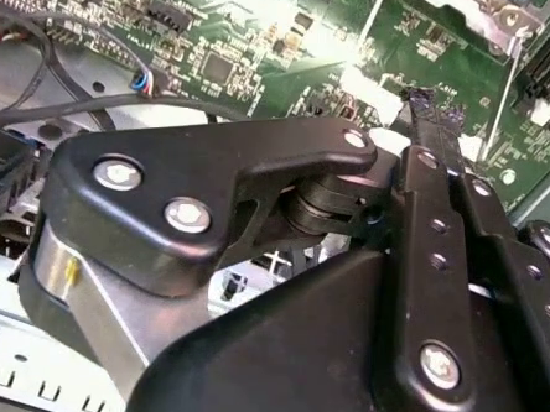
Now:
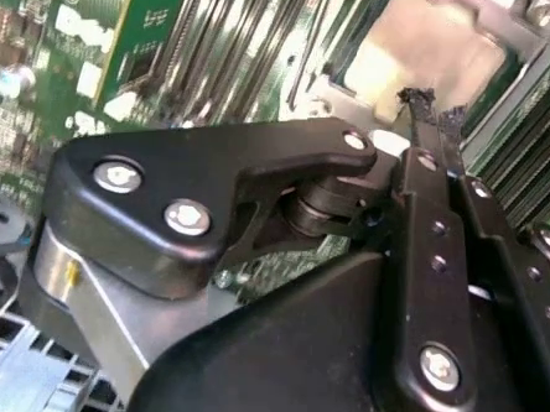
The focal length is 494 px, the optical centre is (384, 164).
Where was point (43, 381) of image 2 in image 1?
hidden
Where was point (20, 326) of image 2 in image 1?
hidden
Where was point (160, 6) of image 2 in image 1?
out of view
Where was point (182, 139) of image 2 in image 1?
on the gripper
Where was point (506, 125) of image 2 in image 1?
out of view
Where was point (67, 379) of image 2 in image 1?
hidden
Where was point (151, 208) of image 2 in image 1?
on the gripper
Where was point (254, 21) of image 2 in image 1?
out of view
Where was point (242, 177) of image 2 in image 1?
on the gripper
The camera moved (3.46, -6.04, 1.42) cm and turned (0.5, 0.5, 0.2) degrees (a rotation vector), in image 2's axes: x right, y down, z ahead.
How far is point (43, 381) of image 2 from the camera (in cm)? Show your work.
In image 1: hidden, so can't triangulate
Depth by eye: about 21.9 cm
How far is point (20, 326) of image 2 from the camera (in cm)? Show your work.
In image 1: hidden, so can't triangulate
Depth by eye: about 23.1 cm
